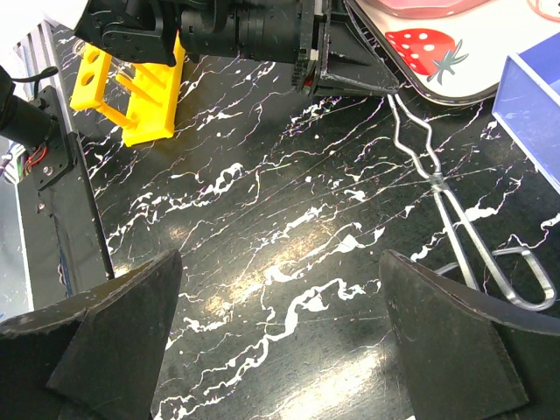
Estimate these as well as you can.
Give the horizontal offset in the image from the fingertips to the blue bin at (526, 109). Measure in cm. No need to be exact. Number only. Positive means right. +18
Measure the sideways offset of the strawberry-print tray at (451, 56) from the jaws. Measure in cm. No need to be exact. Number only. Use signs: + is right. +17
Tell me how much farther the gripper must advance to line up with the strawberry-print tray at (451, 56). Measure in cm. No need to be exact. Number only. 25
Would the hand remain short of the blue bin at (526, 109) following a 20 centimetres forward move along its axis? no
